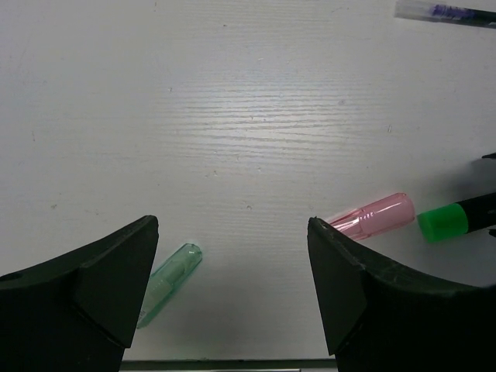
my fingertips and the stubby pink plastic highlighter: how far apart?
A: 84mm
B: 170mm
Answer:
B
